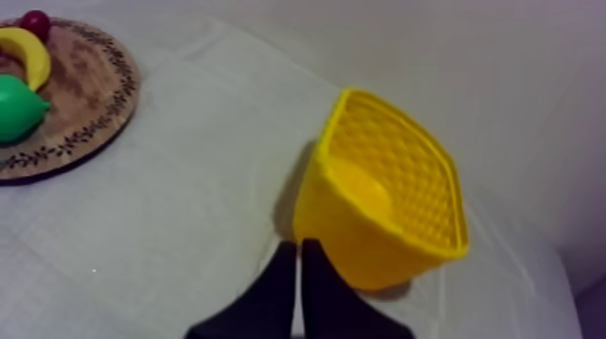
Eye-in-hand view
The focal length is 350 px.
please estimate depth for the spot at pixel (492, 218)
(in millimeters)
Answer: about 624mm
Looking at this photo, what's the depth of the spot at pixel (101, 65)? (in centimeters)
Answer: about 38.0cm
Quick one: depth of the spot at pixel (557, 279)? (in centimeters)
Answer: about 61.6cm
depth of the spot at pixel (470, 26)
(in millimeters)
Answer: about 549mm
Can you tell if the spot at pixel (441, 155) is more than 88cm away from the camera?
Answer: no
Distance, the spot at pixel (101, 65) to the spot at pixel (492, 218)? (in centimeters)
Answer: about 71.4cm
